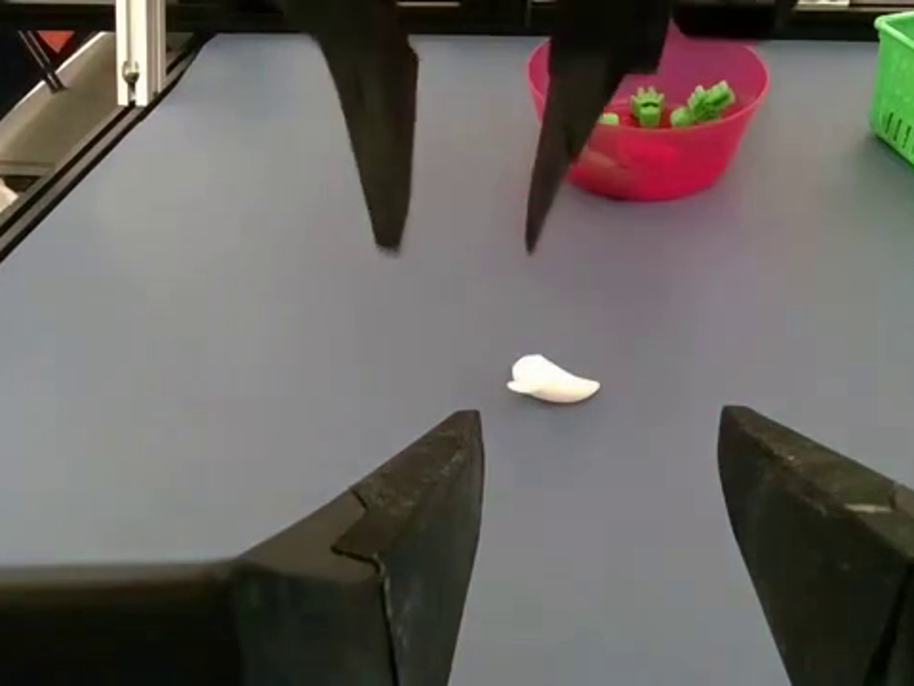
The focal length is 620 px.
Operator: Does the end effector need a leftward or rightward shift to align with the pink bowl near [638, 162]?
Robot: right
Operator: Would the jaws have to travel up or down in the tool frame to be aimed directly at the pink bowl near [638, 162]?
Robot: up
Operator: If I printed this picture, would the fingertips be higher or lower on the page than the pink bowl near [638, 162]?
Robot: lower
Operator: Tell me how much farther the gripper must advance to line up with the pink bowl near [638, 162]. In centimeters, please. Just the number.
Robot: 20.0
